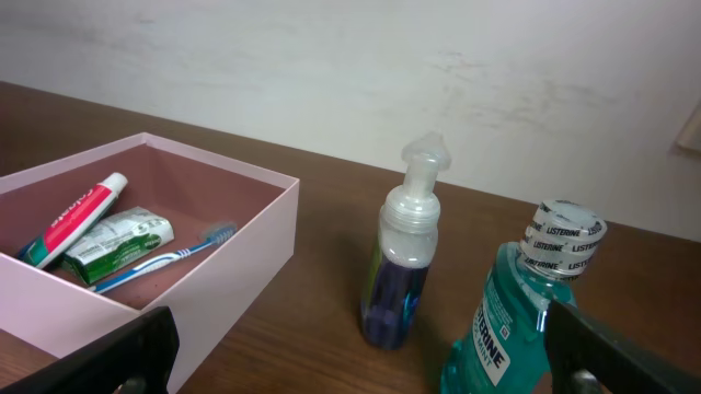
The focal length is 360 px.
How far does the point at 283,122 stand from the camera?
2.103 feet

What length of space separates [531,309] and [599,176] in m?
0.497

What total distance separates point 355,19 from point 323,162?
0.233 meters

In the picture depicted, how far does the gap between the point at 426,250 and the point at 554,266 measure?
0.091m

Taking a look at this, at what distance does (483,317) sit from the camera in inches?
8.44

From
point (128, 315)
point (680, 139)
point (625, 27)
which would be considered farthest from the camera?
point (680, 139)

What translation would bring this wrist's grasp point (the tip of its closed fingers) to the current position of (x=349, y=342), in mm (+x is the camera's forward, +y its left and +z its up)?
(205, -2, -89)

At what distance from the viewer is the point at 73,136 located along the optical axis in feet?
1.868

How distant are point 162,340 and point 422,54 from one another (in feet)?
1.768

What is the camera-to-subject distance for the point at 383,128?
0.603m

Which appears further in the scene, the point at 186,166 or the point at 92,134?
the point at 92,134

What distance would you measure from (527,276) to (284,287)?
227 millimetres

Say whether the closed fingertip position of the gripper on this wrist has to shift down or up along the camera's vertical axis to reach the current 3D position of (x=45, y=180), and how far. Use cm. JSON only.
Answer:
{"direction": "up", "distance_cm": 4.8}

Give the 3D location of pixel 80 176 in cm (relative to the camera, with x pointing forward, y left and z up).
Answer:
(32.8, 24.8, 1.8)

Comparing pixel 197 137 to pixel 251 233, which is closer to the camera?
pixel 251 233

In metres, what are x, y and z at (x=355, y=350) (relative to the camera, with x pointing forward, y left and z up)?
(0.293, -0.007, -0.128)

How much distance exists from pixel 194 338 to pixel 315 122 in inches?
17.79

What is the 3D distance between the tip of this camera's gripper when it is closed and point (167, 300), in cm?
14.8

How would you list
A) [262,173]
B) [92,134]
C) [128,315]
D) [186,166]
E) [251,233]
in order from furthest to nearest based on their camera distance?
[92,134], [186,166], [262,173], [251,233], [128,315]

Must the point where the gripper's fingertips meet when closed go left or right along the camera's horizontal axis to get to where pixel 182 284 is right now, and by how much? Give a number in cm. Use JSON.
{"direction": "left", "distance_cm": 9.7}

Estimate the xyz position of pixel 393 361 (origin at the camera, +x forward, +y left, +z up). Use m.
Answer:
(0.289, -0.038, -0.136)

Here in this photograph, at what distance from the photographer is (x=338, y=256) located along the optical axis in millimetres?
400

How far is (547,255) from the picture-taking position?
178 mm

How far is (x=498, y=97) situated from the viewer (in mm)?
538

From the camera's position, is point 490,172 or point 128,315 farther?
point 490,172

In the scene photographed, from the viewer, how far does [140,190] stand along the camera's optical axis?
1.317 feet

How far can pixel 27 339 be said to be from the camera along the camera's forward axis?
24.8cm
